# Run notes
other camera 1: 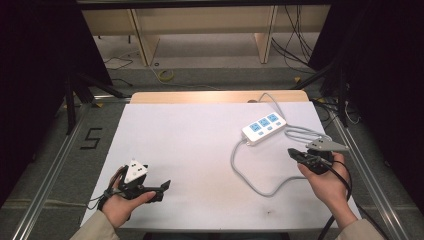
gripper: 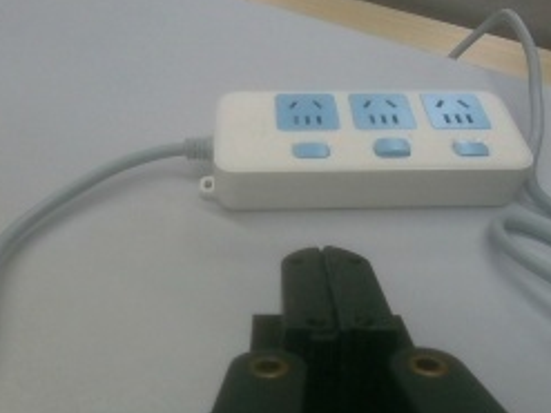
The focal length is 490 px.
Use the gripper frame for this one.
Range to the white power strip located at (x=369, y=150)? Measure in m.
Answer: roughly 0.250 m
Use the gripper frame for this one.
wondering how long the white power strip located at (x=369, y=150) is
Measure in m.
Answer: roughly 0.165 m
